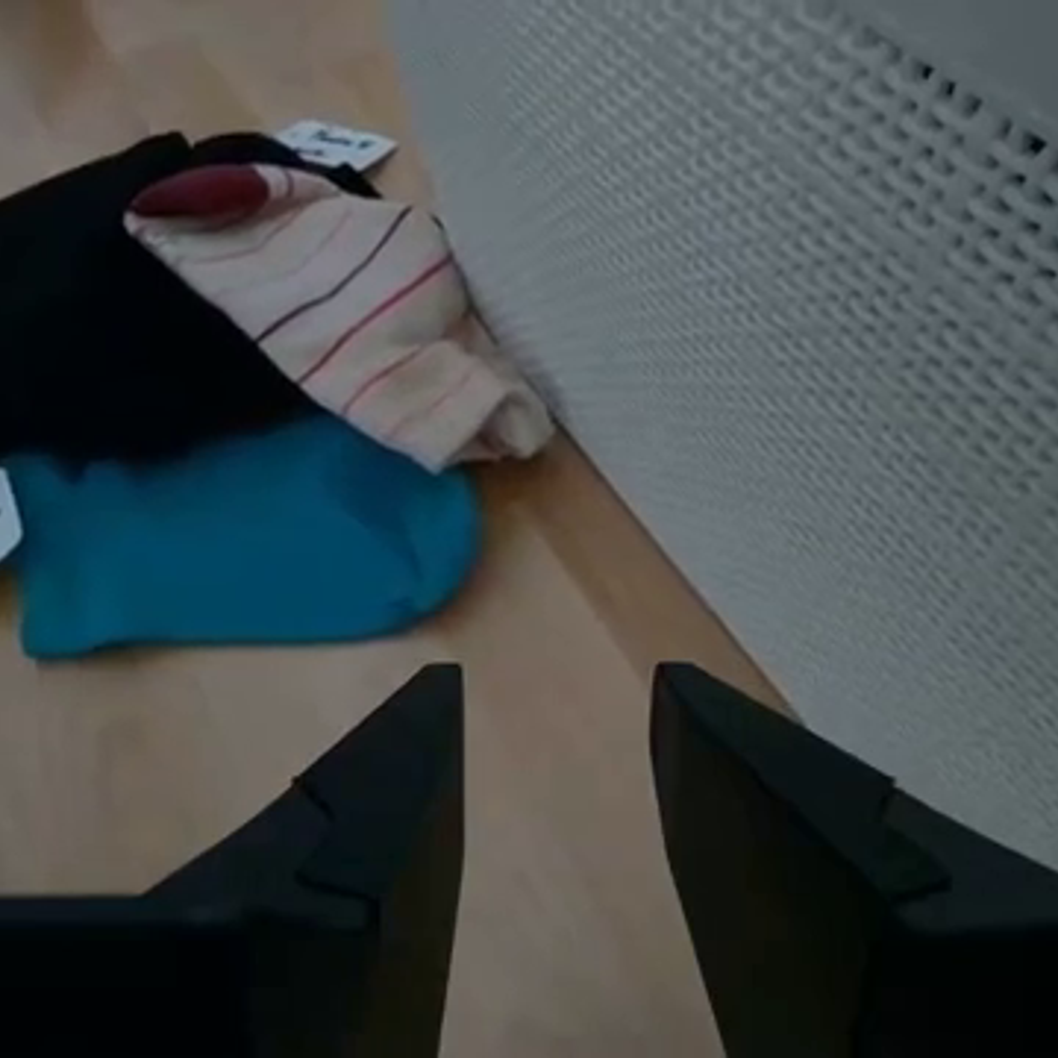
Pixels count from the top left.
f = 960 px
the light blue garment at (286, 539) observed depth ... 12.1 inches.
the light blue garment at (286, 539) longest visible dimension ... 6.0 inches.
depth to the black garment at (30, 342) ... 12.4 inches.
